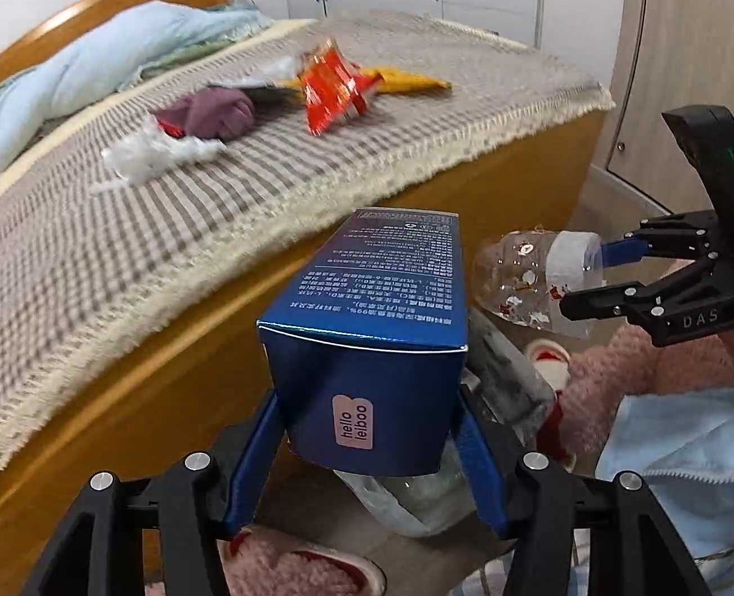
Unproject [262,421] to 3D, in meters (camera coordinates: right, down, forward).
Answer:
(-0.031, 0.036, 0.094)

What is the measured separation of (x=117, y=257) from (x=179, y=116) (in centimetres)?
17.6

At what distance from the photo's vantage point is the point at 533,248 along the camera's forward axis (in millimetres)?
206

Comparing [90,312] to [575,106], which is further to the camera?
[575,106]

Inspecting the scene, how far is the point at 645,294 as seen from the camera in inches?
4.96

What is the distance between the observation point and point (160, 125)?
29.5 cm

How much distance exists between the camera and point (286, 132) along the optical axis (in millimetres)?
303

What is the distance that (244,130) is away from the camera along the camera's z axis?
31.5cm

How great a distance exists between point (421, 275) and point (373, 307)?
2.6 cm

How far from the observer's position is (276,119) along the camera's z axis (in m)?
0.331

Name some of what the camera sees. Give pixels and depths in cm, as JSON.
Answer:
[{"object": "dark blue carton", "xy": [375, 334], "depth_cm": 8.9}, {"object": "purple cloth", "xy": [216, 112], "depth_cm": 28.8}]

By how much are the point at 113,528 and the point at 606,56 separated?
134.9 cm

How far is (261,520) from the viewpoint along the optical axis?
0.497 meters

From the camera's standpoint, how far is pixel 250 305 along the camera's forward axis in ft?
0.740

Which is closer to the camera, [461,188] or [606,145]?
[461,188]

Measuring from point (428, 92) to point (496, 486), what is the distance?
1.349ft

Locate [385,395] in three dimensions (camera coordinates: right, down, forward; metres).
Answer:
(0.005, 0.027, 0.095)

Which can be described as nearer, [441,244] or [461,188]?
[441,244]
